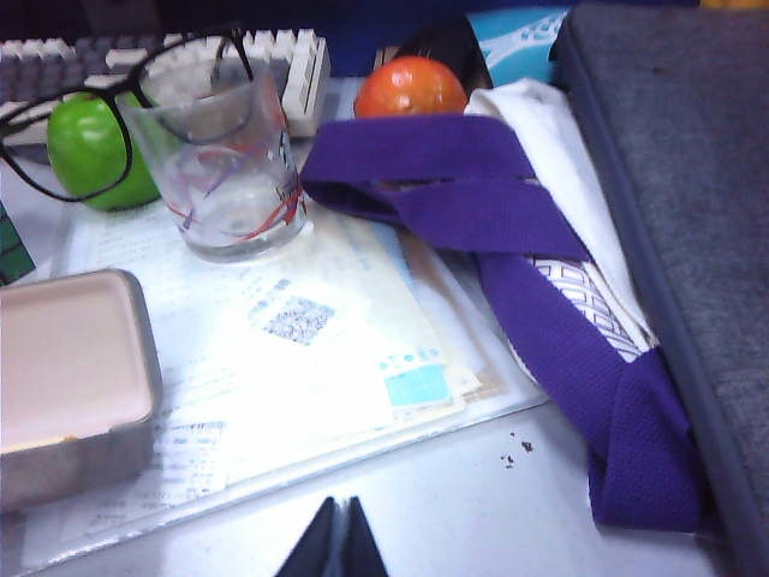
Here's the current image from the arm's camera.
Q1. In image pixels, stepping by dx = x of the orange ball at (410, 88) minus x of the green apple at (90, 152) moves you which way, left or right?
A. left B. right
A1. B

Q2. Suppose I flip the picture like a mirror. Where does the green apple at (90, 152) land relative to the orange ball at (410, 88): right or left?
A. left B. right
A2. B

